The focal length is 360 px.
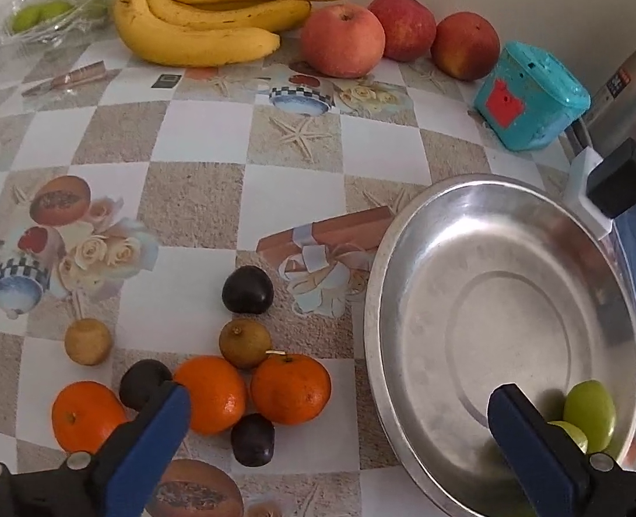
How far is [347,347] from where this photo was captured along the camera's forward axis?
0.629ft

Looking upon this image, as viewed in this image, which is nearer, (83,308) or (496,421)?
(496,421)

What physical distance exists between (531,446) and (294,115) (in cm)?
25.4

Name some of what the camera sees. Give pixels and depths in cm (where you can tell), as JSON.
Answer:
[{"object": "bag", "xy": [51, 15]}, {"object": "box", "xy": [529, 99], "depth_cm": 24.6}, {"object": "table", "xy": [191, 201], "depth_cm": 21.2}]

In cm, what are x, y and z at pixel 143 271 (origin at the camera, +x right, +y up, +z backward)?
(-10.1, -0.6, -18.9)

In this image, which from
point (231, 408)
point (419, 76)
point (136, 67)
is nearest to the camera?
point (231, 408)

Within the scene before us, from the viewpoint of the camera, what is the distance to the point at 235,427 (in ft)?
0.481

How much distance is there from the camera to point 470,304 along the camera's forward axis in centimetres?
21.6

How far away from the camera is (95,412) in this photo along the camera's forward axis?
127 millimetres

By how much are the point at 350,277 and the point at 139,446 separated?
15.6 cm

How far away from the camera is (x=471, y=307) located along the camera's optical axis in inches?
8.49

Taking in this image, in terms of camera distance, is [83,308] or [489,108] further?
[489,108]

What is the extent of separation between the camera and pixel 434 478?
136 millimetres

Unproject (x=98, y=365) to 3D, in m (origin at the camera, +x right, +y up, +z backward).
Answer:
(-0.120, -0.056, -0.162)

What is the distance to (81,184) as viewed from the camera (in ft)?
0.671

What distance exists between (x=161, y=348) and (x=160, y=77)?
0.735ft

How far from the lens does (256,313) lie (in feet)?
0.624

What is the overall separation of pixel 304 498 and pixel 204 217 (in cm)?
16.8
